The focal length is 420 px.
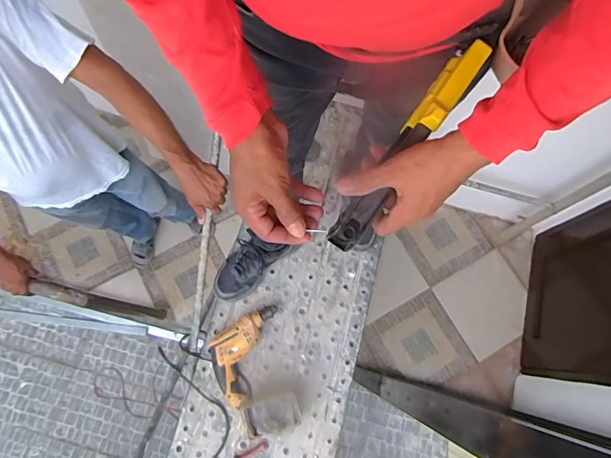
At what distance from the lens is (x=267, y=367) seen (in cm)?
110.2

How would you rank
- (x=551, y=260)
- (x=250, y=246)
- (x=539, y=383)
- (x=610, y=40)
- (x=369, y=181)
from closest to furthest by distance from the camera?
(x=610, y=40) < (x=369, y=181) < (x=250, y=246) < (x=539, y=383) < (x=551, y=260)

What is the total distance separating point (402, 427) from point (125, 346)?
1.361 meters

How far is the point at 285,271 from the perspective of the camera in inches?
47.09

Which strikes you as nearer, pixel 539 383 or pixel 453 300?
pixel 539 383

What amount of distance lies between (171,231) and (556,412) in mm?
1860

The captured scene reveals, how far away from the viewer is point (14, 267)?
125.2 centimetres

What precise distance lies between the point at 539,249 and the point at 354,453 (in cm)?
137.4

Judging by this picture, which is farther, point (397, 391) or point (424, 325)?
point (424, 325)

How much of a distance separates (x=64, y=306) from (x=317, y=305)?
4.971ft

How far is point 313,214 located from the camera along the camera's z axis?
1.445 ft

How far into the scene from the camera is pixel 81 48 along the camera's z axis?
0.859 meters

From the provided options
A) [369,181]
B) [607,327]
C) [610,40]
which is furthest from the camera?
[607,327]

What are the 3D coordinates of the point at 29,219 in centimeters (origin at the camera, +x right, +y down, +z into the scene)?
(-142.7, -5.1, 216.2)

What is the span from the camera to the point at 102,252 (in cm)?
204.0

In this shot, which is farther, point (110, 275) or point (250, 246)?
point (110, 275)

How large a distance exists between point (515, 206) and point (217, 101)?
1867 millimetres

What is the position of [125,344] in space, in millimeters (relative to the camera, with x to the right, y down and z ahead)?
(-854, 548, 1992)

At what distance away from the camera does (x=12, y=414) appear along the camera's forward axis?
1.923 m

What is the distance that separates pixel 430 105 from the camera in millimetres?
429

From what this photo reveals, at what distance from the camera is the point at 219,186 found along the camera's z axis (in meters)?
0.948

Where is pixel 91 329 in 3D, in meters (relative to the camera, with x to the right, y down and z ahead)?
(-1.030, 0.481, 2.012)

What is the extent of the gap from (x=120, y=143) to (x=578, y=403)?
1.881 metres
